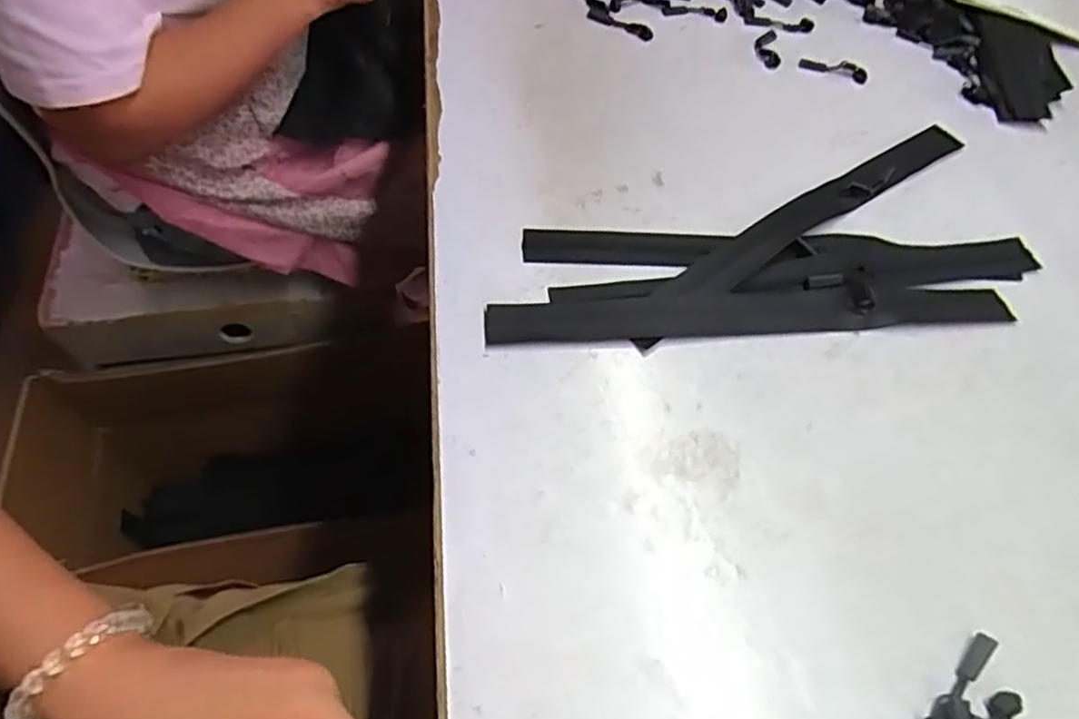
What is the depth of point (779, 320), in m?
0.449
